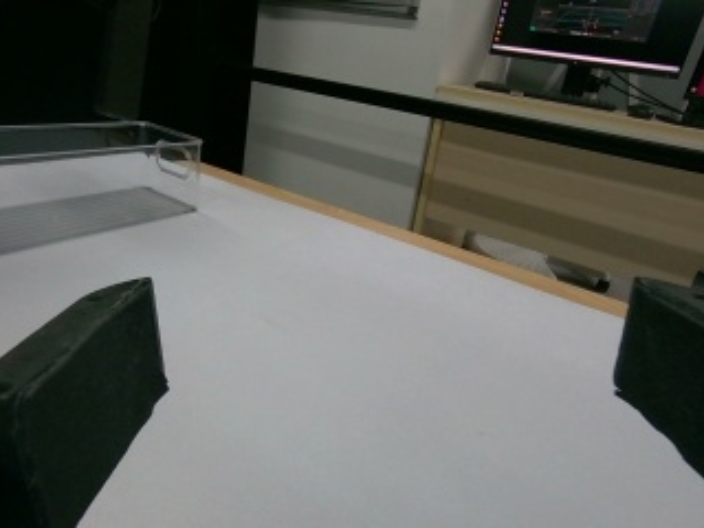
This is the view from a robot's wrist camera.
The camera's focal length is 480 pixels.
Estimate the real-world distance between pixel 18,434 and pixel 18,104.
[A] 257.7 centimeters
[B] 118.3 centimeters
[C] 54.3 centimeters
B
More than 9 centimeters between the camera and pixel 18,434?
[A] No
[B] Yes
A
Who's closer to the camera, pixel 62,491 or pixel 454,463?
[A] pixel 62,491
[B] pixel 454,463
A
Estimate, in the real 3D scene, the distance from pixel 421,168 to pixel 359,177.
[A] 23.1 centimeters
[B] 32.3 centimeters
[C] 45.2 centimeters
[D] 63.4 centimeters
A
Let me know whether pixel 421,168 is farther from the camera than 84 centimeters.
[A] No
[B] Yes
B
please estimate depth for pixel 18,104
[A] 50.6 centimeters
[B] 97.7 centimeters
B
does the camera sit more than 300 centimeters from pixel 702,243
[A] No
[B] Yes
A
